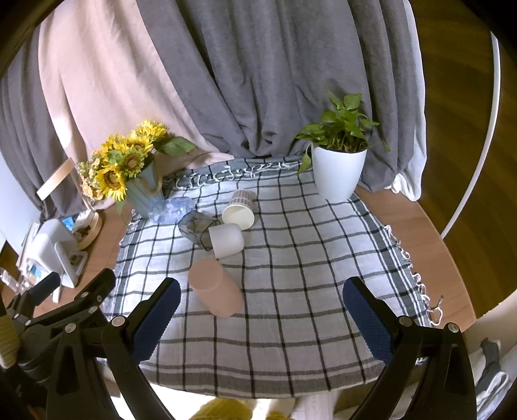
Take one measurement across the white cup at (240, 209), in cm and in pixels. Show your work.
Physical size ≈ 6.0 cm
Endpoints: (228, 204), (253, 214)
Size in pixels = √((253 - 228)² + (214 - 204)²) = 27 px
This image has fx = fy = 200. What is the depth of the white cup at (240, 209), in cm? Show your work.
Depth = focal length × physical size / size in pixels = 200 × 6.0 / 27 = 44.4 cm
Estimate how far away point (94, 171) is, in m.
0.343
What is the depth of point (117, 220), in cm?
58.5
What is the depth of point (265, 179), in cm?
60.8
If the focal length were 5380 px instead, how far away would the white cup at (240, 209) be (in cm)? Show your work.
Depth = focal length × physical size / size in pixels = 5380 × 6.0 / 27 = 1195.6 cm
